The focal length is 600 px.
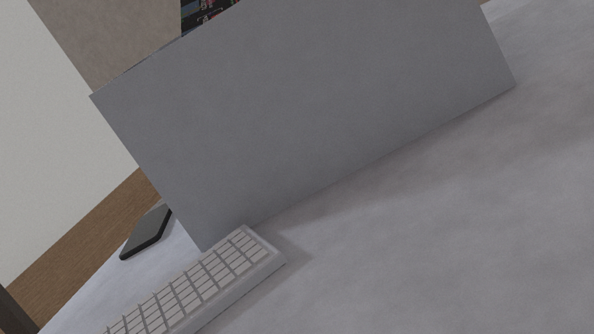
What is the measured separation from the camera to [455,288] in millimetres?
391

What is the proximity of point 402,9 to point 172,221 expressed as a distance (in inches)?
18.89

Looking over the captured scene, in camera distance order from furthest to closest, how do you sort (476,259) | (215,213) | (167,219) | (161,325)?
(167,219) > (215,213) > (161,325) > (476,259)

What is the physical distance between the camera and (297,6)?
0.603m

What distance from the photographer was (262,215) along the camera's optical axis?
68.5 centimetres

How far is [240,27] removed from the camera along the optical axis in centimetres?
61.2

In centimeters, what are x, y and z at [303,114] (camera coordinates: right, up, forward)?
(0.8, 5.7, 64.3)

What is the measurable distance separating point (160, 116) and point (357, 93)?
21.5 centimetres

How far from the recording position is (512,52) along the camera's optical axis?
72.6 centimetres

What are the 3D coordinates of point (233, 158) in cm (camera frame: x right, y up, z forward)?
(-7.0, 1.0, 66.2)

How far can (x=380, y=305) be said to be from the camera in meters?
0.420

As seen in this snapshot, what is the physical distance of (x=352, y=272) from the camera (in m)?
0.481

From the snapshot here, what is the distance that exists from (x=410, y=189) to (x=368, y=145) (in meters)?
0.114

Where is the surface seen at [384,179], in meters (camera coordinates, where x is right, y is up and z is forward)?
(0.089, -0.012, 0.605)

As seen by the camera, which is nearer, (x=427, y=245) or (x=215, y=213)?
(x=427, y=245)

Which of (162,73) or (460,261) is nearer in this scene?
(460,261)

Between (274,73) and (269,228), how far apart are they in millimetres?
170

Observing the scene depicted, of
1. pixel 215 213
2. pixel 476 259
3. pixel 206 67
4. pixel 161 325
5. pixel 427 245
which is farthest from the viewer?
pixel 215 213

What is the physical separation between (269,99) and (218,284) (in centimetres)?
20.3

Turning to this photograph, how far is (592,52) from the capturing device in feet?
1.961

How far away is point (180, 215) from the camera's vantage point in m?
0.688

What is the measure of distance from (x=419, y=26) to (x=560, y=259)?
0.320 meters

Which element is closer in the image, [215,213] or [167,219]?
[215,213]
